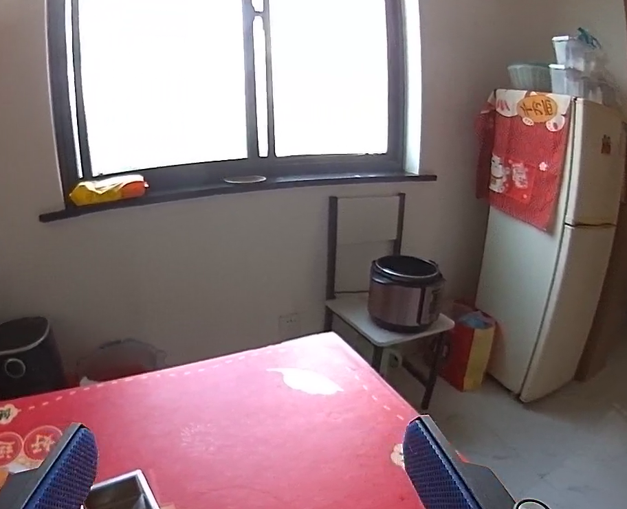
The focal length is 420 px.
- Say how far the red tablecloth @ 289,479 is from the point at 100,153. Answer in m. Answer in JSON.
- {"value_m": 1.25}
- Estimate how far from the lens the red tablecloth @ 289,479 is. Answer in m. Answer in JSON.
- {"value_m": 0.51}
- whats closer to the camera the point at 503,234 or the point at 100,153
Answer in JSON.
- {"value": "point at 100,153"}
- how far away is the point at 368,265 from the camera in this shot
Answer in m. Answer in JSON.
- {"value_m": 1.81}
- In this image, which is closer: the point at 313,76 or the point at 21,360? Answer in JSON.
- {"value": "point at 21,360"}
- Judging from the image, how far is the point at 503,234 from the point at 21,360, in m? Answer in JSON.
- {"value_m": 1.93}
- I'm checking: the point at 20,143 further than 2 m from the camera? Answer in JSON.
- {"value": false}
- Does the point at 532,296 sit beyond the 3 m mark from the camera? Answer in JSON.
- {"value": false}
